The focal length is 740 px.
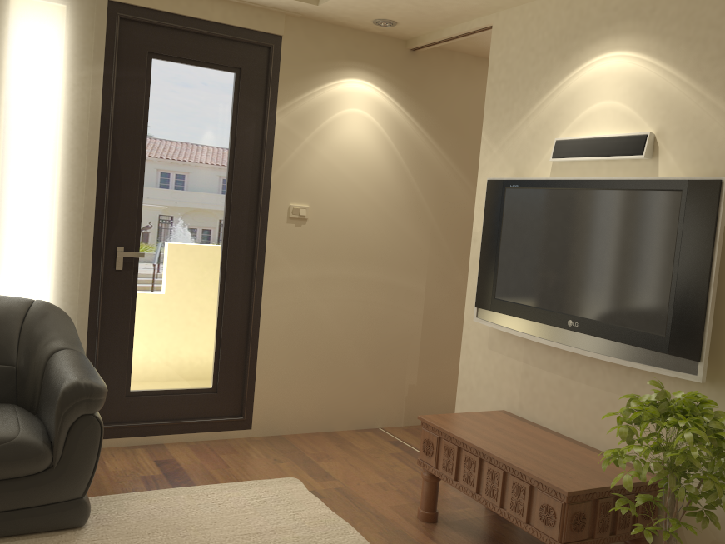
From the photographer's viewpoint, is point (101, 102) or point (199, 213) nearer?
point (101, 102)

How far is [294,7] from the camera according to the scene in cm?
426

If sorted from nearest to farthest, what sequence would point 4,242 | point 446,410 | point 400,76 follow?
point 4,242, point 400,76, point 446,410

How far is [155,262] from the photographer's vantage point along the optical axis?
426 cm

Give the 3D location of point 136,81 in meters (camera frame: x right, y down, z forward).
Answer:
(-1.25, -1.06, 4.07)

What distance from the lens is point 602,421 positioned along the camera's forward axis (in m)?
3.28

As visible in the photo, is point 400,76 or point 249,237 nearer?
point 249,237

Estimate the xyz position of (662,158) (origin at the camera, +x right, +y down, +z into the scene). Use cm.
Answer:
(124, -47, 305)

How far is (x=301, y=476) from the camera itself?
4.02 meters

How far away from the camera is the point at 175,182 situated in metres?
4.27

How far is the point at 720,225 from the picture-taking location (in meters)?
2.70

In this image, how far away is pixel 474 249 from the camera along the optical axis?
4127 millimetres

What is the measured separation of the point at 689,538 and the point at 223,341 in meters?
2.72

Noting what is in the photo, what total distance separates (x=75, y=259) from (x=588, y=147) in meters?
2.70

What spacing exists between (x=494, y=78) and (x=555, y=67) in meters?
0.47

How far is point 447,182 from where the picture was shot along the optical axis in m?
5.12

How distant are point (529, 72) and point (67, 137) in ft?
8.02

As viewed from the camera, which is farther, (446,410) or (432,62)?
(446,410)

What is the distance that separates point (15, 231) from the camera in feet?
12.5

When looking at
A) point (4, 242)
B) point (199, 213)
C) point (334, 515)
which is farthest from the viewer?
point (199, 213)

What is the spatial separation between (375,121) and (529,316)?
1.87m

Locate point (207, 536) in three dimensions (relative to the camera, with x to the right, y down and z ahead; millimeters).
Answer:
(-666, 1138, 3178)

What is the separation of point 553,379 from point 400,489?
104 centimetres
